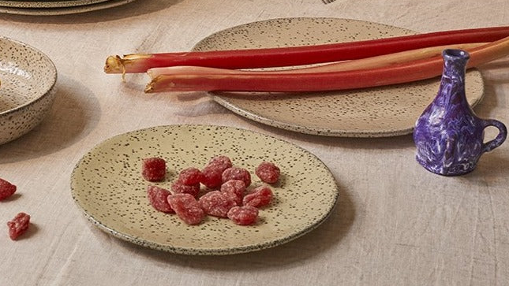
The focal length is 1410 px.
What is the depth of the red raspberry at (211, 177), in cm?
132.0
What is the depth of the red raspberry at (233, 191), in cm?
130.2
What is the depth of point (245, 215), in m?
1.271
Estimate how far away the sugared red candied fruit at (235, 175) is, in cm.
132.0
